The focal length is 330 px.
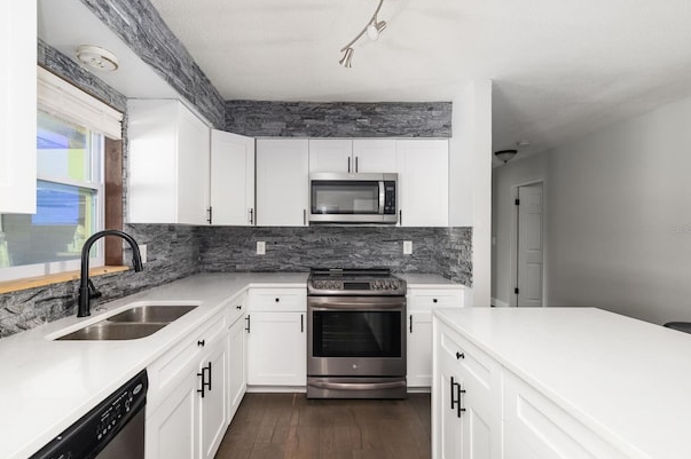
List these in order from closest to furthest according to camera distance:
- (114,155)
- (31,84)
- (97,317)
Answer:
(31,84) < (97,317) < (114,155)

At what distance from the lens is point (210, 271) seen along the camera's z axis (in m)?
3.11

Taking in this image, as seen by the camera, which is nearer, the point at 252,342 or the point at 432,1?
the point at 432,1

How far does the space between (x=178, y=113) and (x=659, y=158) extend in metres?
4.04

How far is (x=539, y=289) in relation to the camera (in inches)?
194

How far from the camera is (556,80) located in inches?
96.1

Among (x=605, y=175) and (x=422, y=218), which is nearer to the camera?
(x=422, y=218)

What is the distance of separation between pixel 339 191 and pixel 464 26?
1.45 metres

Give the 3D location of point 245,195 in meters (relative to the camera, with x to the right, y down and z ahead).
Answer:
(-0.85, -0.29, 2.79)

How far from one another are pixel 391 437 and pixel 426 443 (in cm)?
22

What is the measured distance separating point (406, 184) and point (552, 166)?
2.78 m

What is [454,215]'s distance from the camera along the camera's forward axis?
2.76 metres

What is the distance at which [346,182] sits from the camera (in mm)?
2781

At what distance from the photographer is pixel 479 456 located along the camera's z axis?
1233 millimetres

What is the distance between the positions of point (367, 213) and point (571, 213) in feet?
9.68

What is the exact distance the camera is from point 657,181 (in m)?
3.01

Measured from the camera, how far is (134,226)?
2109mm

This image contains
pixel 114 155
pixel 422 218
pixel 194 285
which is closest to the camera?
pixel 114 155

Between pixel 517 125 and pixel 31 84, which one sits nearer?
pixel 31 84

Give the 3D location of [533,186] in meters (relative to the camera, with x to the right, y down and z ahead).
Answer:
(2.91, -0.67, 5.07)

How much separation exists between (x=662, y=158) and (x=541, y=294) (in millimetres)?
2456

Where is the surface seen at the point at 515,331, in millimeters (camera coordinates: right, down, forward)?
(668, 402, 1290)

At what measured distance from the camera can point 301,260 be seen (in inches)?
125
